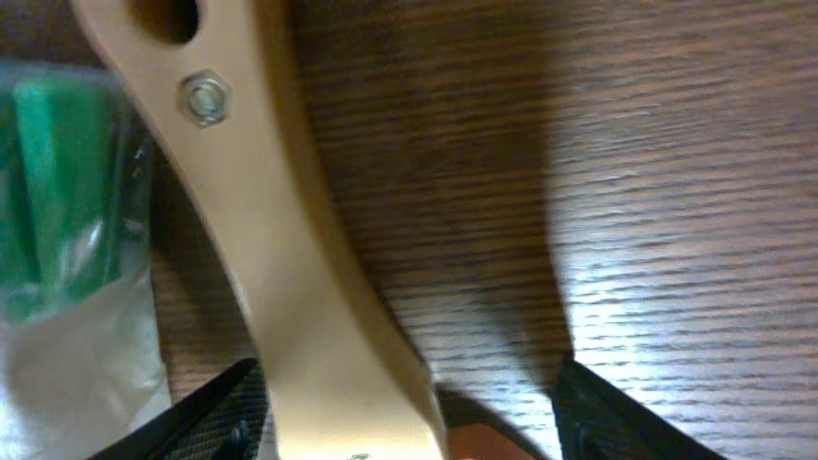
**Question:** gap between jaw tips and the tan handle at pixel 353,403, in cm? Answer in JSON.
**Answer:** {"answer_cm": 2.4}

